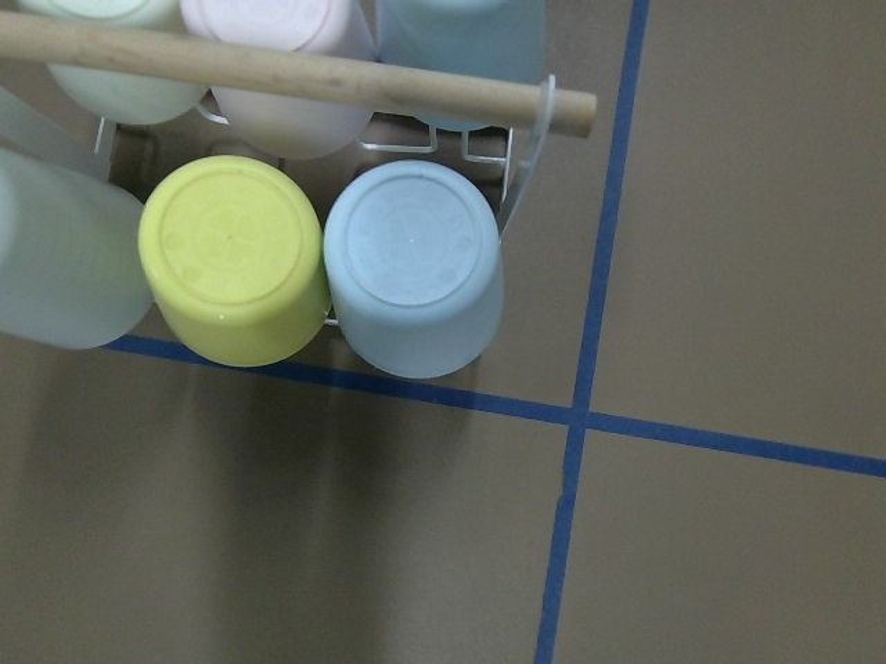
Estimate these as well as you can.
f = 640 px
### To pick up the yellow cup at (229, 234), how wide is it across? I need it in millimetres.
56 millimetres

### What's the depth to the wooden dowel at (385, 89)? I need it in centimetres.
19.6 centimetres

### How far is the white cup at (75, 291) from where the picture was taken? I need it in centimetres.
23.7 centimetres

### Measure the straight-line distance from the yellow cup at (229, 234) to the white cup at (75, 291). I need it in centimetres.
7.4 centimetres

